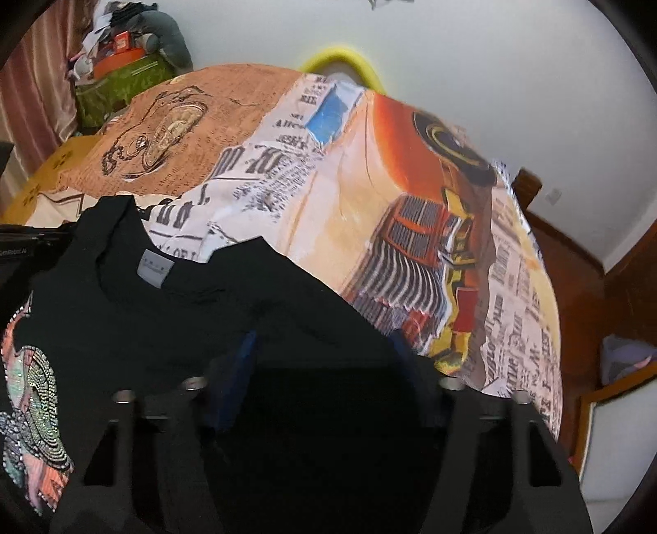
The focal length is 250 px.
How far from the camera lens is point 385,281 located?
0.458ft

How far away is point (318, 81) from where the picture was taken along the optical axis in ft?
1.157

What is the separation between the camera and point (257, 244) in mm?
142

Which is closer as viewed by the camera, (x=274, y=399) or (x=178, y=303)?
(x=274, y=399)

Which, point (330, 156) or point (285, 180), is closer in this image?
point (285, 180)

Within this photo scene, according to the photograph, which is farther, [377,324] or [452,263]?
[452,263]

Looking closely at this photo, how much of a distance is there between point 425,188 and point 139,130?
0.489 m

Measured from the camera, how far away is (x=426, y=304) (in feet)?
0.452

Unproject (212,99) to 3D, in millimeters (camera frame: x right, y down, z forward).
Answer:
(-180, -290, 321)

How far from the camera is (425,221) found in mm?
227

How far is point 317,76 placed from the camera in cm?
36.3

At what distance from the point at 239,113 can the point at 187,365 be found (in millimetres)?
351

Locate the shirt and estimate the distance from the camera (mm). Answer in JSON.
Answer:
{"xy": [164, 327], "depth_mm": 112}

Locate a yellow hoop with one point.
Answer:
(341, 56)

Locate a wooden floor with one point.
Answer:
(575, 279)

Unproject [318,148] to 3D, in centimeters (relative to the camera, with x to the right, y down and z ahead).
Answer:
(-0.3, -13.9, 26.0)

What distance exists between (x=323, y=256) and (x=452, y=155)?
0.931ft

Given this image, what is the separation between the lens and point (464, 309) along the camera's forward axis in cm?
15.5

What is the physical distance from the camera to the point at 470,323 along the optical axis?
146mm

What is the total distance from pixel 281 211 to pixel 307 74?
39.8 cm
